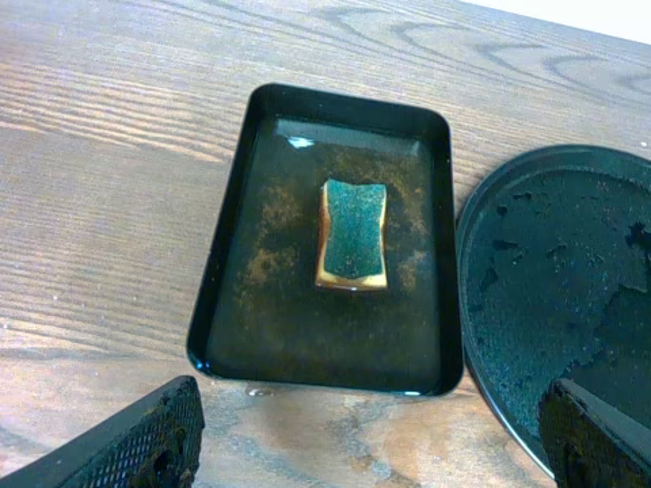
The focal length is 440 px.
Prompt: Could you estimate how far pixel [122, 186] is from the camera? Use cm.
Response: 39.0

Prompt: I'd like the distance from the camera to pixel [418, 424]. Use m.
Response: 0.312

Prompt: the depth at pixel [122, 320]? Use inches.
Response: 13.2

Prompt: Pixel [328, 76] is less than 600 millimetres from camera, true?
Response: yes

